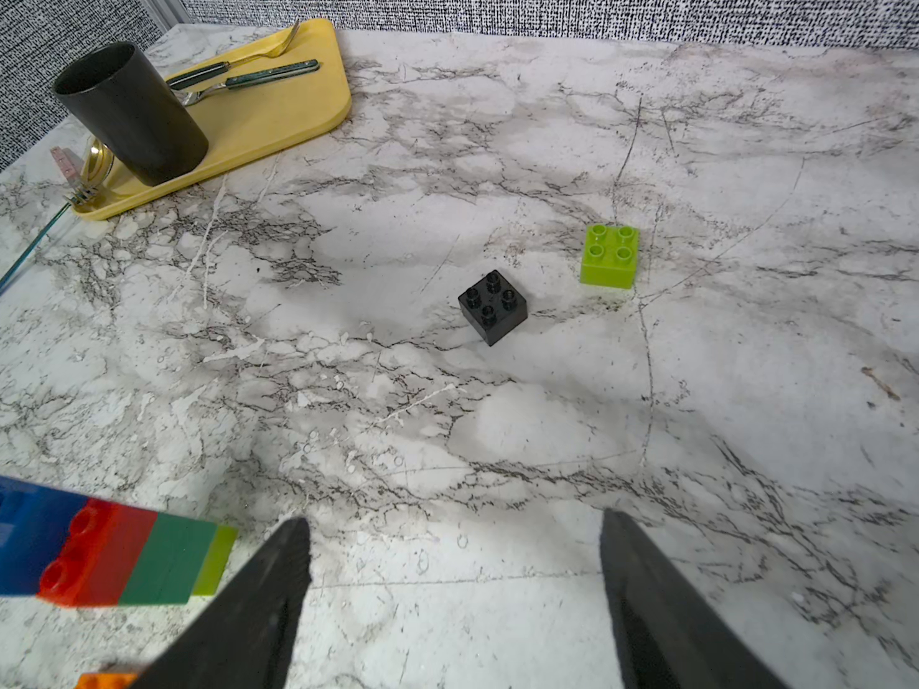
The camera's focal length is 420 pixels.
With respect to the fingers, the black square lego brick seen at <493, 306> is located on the right.
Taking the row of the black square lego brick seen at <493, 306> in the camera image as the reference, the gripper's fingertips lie below it.
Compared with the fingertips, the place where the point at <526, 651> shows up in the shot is lower.
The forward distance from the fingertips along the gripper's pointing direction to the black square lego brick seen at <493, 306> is 17.1 cm.
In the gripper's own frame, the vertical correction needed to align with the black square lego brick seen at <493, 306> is 2.8 cm down.
